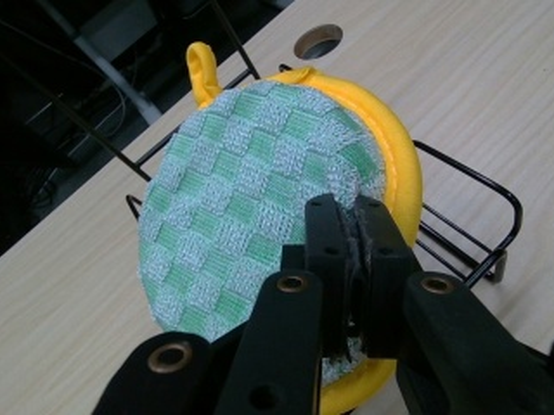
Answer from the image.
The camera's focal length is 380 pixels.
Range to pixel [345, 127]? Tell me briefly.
The camera is separated from pixel [345, 127] by 119 mm.
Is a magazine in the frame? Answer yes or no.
no
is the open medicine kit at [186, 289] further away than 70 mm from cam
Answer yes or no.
The camera can't see the open medicine kit from here.
